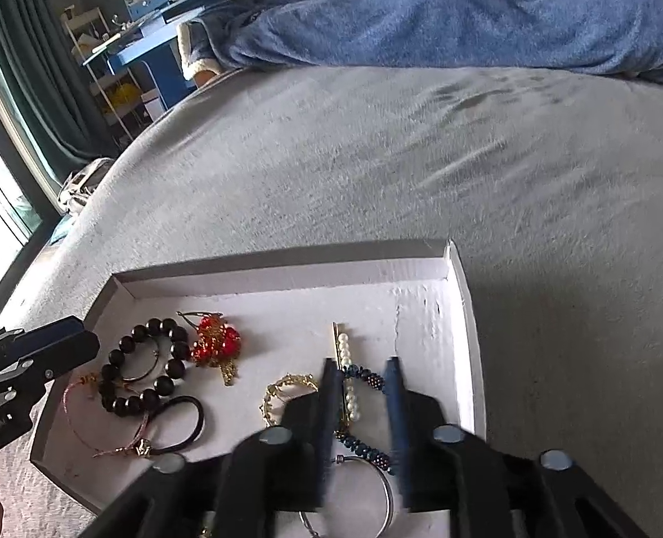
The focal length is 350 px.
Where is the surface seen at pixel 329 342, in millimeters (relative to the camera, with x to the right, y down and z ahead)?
(-1, 45, 210)

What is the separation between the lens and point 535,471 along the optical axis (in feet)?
0.189

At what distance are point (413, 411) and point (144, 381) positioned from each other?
0.221 meters

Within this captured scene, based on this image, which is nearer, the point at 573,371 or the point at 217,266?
the point at 573,371

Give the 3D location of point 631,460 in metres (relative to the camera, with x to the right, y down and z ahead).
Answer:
(0.154, 0.098, 0.107)

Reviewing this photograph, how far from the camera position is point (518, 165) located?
11.65 inches

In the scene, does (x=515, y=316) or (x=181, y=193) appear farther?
(x=181, y=193)

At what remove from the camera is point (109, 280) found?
0.273m

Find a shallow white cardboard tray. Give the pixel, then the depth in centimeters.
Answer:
(467, 311), 16.2 centimeters

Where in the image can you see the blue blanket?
(475, 1)

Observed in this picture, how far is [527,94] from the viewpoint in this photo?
0.415 metres

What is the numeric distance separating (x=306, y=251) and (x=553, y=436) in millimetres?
184

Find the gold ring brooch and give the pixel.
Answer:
(278, 391)

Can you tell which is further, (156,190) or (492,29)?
(492,29)

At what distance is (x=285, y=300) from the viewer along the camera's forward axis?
24.4cm

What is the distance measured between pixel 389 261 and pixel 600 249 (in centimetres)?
16.7

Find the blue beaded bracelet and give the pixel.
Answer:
(362, 373)

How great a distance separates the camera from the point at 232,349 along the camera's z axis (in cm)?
22.1

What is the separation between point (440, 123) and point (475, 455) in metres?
0.396

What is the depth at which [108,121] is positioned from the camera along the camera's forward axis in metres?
1.634

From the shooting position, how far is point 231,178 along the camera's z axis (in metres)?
0.413
